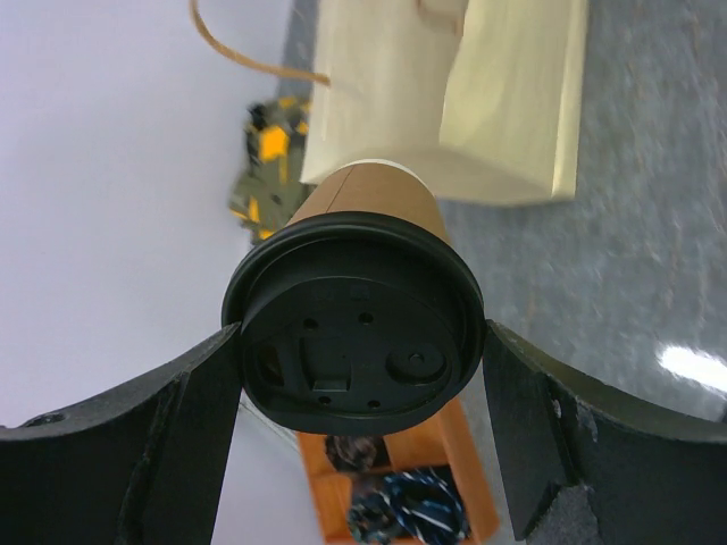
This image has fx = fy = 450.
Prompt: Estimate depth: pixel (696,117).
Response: 38.0 cm

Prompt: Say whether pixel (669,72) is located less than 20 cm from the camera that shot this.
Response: no

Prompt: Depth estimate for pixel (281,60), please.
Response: 74.7 cm

